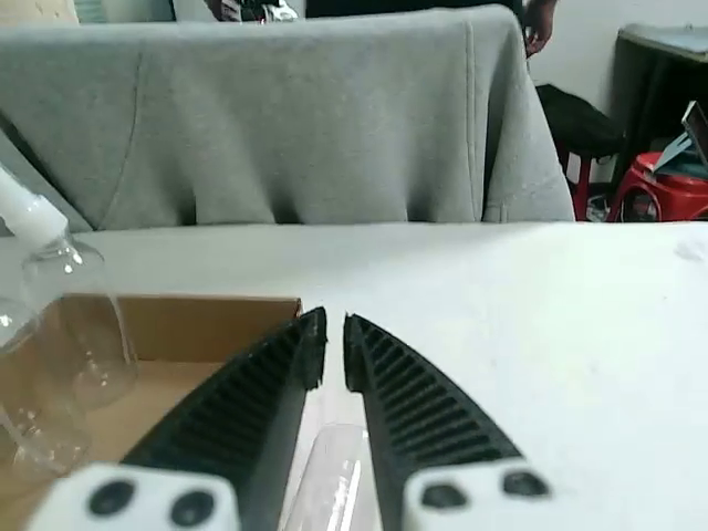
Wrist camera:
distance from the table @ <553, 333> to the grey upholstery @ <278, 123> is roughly 278 mm
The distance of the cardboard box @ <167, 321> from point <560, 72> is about 2177 mm.
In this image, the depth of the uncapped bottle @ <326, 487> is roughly 249 mm.
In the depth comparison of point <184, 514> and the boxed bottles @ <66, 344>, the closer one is point <184, 514>.
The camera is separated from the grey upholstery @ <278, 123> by 426 mm.
